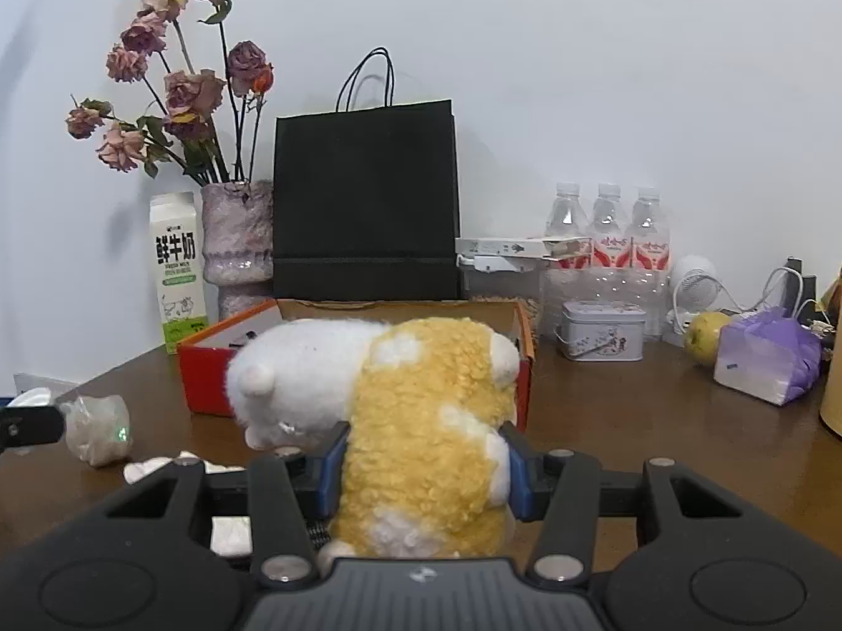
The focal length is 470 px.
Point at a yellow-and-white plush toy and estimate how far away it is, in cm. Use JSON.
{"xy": [425, 487], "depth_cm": 10.6}
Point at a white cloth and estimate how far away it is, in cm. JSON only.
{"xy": [231, 532], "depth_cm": 20.3}
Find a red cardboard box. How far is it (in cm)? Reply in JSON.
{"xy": [206, 352], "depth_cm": 38.6}
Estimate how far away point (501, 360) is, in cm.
14.8
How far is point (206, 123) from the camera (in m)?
0.519
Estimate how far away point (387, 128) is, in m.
0.547
